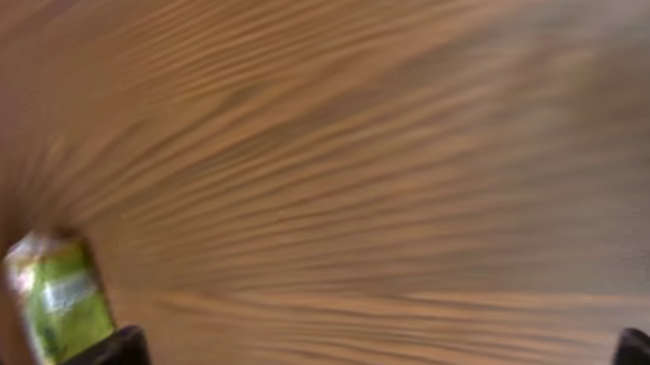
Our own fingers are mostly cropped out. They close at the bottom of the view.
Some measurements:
| remaining stroke from fingertips to the green packet at column 49, row 272 (centimeters) | 24.8 |
